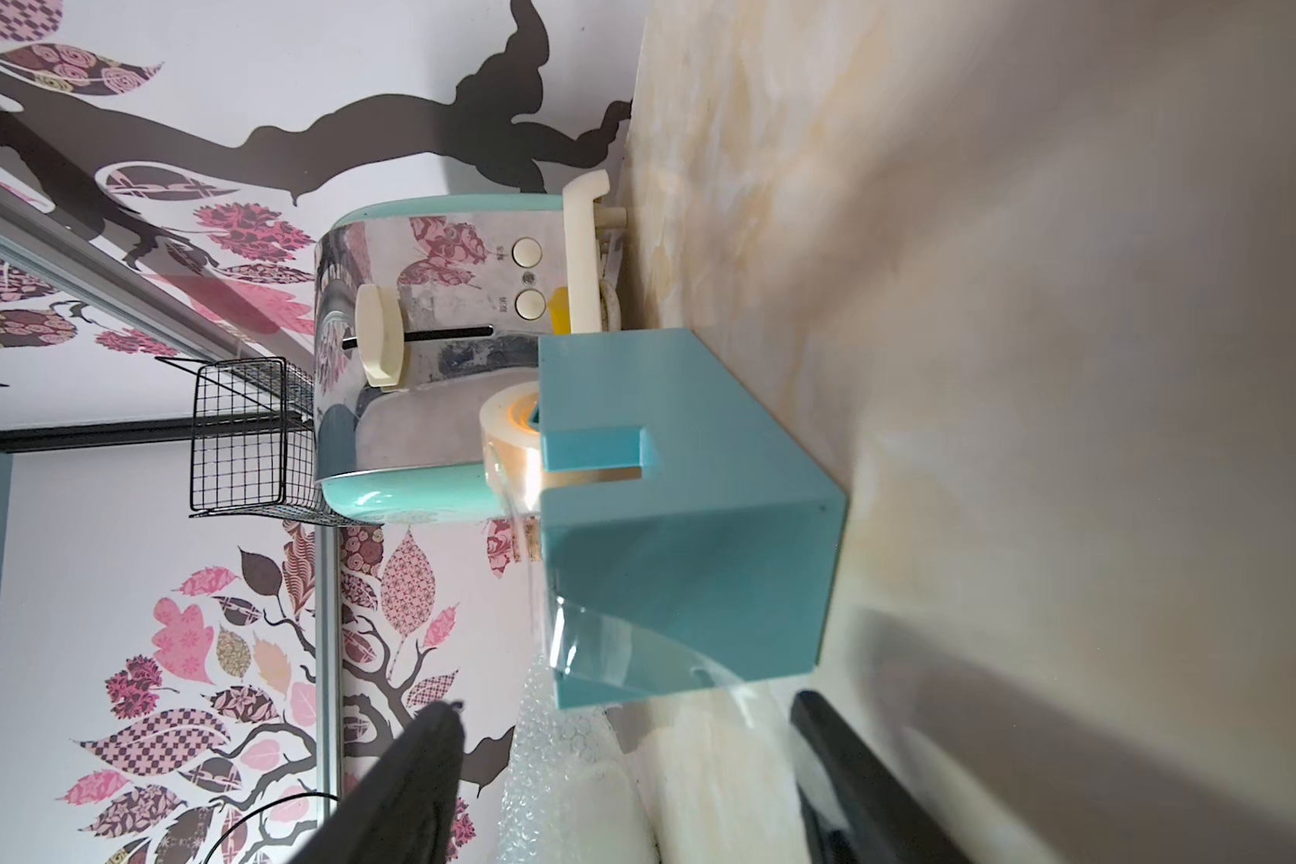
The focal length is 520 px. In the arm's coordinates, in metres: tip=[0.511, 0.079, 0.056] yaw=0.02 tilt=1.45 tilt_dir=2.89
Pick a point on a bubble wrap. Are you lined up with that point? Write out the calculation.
Bubble wrap: pixel (577, 849)
Where the gripper would land if lowered straight down: (858, 710)
Gap right in the image ≈ -0.200 m
Gap up in the image ≈ -0.240 m
Image right, in the arm's axes = (cos(yaw), sin(yaw)) = (cos(0.02), sin(0.02)) = (1.000, 0.020)
Image up, in the arm's axes = (-sin(yaw), cos(yaw)) = (-0.020, 1.000)
Move = gap right · image right + gap up · image up = -0.200 · (1.000, 0.020) + (-0.240) · (-0.020, 1.000) = (-0.195, -0.244) m
Goal = tip + move = (0.511, 0.079) + (-0.195, -0.244) = (0.316, -0.165) m
Distance to move = √((-0.195)² + (-0.244)²) = 0.312 m
Lined up (within 0.02 m)? 0.312 ≥ 0.02, so no
